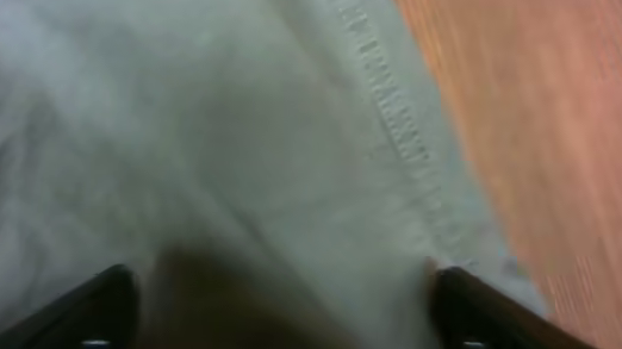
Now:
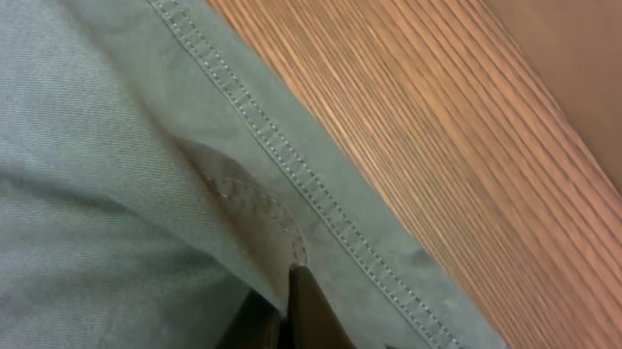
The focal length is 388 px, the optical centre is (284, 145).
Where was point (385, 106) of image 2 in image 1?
[535, 140]
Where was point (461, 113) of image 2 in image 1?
[605, 168]
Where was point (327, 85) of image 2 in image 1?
[485, 101]
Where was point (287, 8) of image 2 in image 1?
[465, 2]
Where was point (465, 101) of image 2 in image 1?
[612, 156]
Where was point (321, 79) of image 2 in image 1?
[481, 93]
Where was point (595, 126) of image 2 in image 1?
out of view
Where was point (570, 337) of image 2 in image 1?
out of view
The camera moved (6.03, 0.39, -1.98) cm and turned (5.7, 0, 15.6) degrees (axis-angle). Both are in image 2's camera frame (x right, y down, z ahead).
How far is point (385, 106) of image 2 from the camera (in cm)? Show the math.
In image 1: (535, 140)
Lens distortion: small
Without the rotation = (535, 140) rotated by (-5.7, 0, -15.6) degrees = (528, 111)
Disparity in x = 528 - 385 = 143 px
Pixels from centre = 528 - 284 = 244 px
Depth = (focal length * move right - pixels from centre * move ahead) / disparity = (388 * 6.03 - 244 * (-1.98)) / 143 = (2339.64 - (-483.12)) / 143 = 2822.76 / 143 = 19.7 cm
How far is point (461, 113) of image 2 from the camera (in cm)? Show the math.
In image 1: (605, 168)
Lens distortion: small
Without the rotation = (605, 168) rotated by (-5.7, 0, -15.6) degrees = (604, 119)
Disparity in x = 604 - 461 = 143 px
Pixels from centre = 604 - 284 = 320 px
Depth = (focal length * move right - pixels from centre * move ahead) / disparity = (388 * 6.03 - 320 * (-1.98)) / 143 = (2339.64 - (-633.6)) / 143 = 2973.24 / 143 = 20.8 cm
